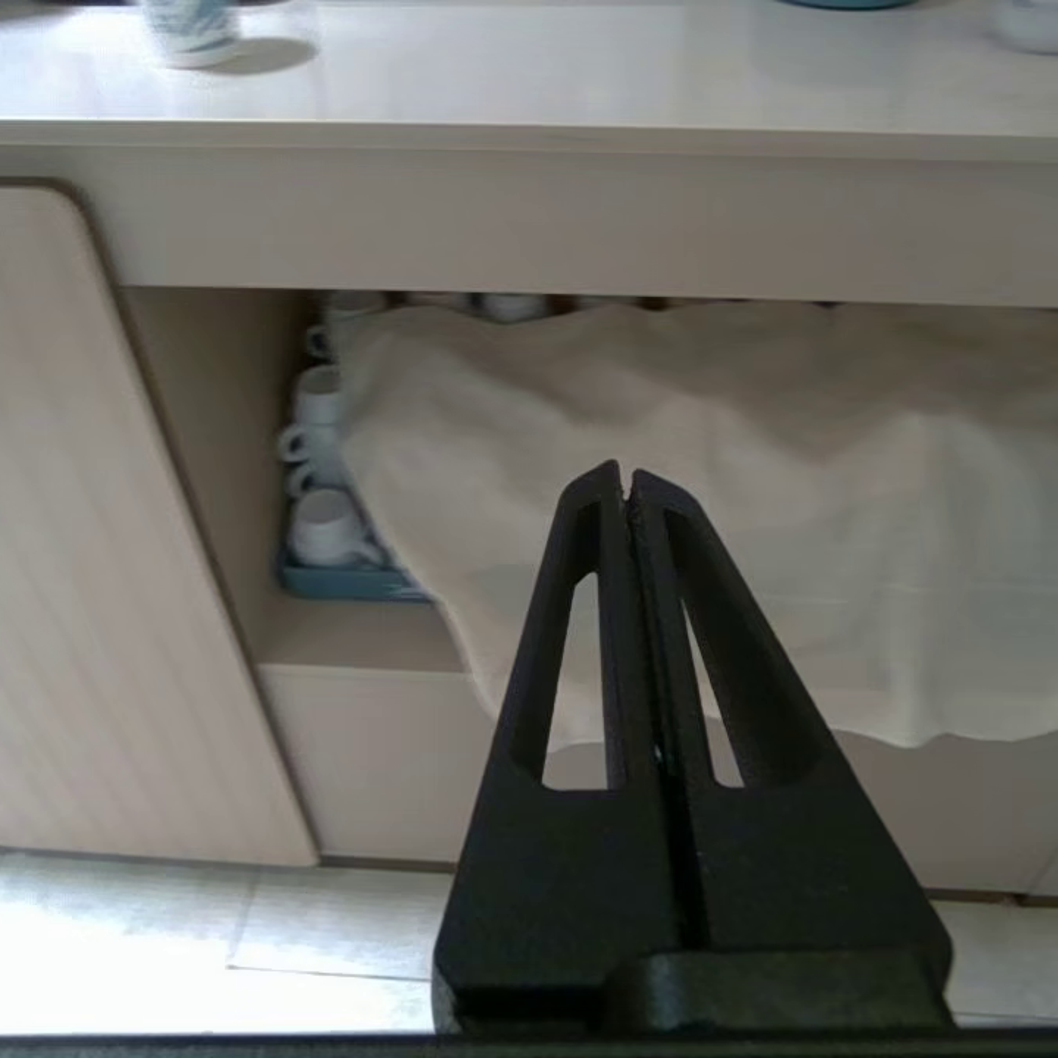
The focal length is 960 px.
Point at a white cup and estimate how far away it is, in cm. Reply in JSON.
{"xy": [329, 541], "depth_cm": 90.7}
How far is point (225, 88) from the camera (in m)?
0.571
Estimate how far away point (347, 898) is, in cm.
113.4
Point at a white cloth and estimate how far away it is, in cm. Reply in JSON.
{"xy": [898, 443], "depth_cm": 79.0}
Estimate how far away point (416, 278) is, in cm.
59.8
